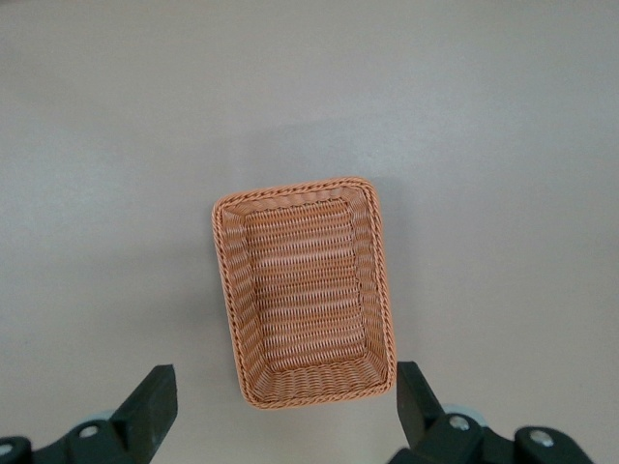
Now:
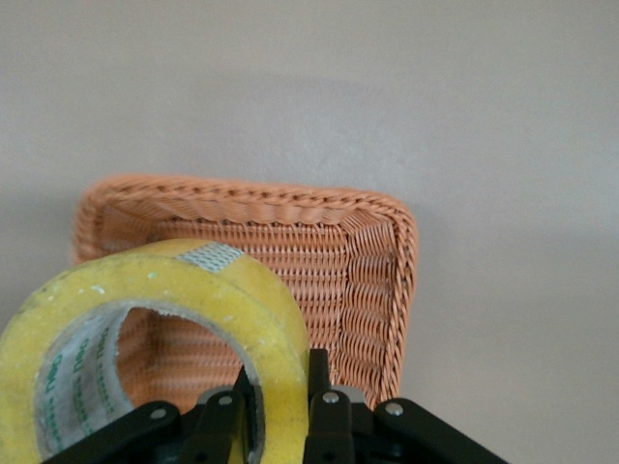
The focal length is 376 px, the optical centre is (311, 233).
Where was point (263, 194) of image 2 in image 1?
[293, 189]
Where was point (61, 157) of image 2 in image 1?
[195, 192]
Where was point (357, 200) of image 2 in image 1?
[340, 182]
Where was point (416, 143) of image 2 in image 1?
[376, 143]
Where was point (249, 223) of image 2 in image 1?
[292, 207]
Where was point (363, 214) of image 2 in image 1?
[347, 188]
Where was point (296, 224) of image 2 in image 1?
[317, 202]
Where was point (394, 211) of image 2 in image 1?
[360, 183]
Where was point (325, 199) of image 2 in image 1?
[324, 185]
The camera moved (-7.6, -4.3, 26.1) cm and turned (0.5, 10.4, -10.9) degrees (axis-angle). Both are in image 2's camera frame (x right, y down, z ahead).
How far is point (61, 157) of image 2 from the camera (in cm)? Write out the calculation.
Match in image 1: (195, 192)
Lens distortion: small
Corrected for the turn = (195, 192) rotated by (-0.5, -10.4, 10.9) degrees = (126, 163)
Disparity in x = 126 - 61 = 65 px
Pixels from centre = 126 - 311 = -185 px
Depth = (focal length * move right - pixels from centre * move ahead) / disparity = (376 * (-7.6) - (-185) * 26.1) / 65 = (-2857.6 - (-4828.5)) / 65 = 1970.9 / 65 = 30.3 cm
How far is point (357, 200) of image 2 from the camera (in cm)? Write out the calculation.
Match in image 1: (340, 182)
Lens distortion: small
Corrected for the turn = (340, 182) rotated by (-0.5, -10.4, 10.9) degrees = (281, 185)
Disparity in x = 281 - 357 = -76 px
Pixels from centre = 281 - 311 = -30 px
Depth = (focal length * move right - pixels from centre * move ahead) / disparity = (376 * (-7.6) - (-30) * 26.1) / (-76) = (-2857.6 - (-783)) / (-76) = -2074.6 / (-76) = 27.3 cm
